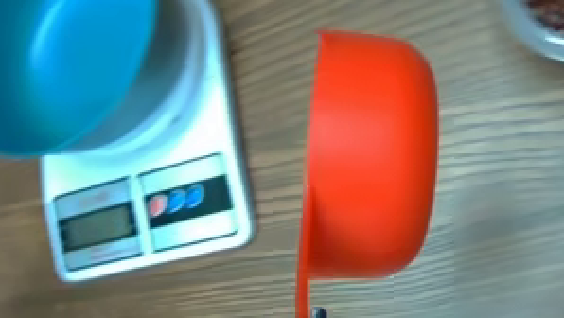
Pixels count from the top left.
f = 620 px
(1) What distance separates the point at (156,0) from the camera (inches)?
Solution: 13.7 in
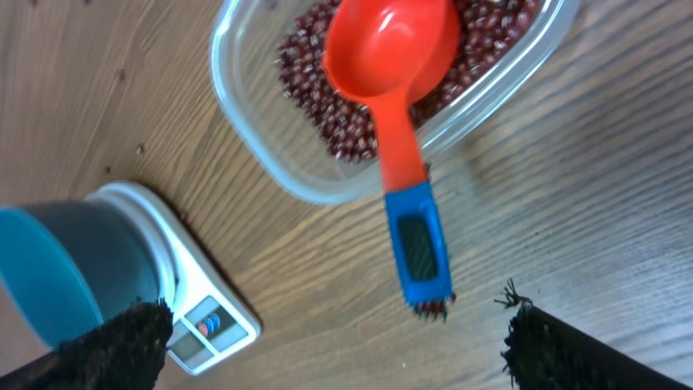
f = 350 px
(2) What distance separates the point at (156,72) from the camera (inches)?
Solution: 12.0 in
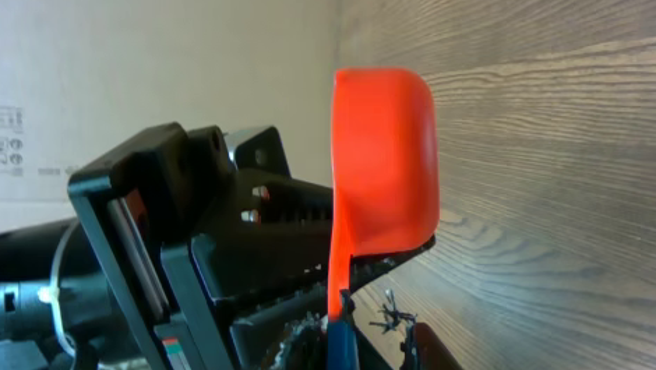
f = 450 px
(3) What distance separates the point at (478,208) from the camera (inches)?
Solution: 18.1 in
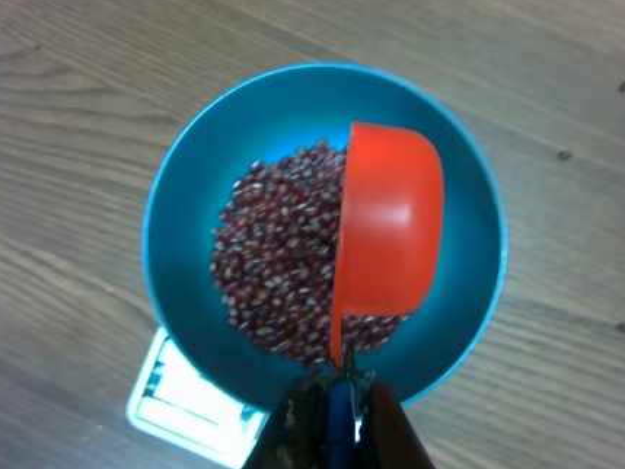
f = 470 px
(4) What distance separates the point at (558,407) from the camera (inches)?
Solution: 11.9 in
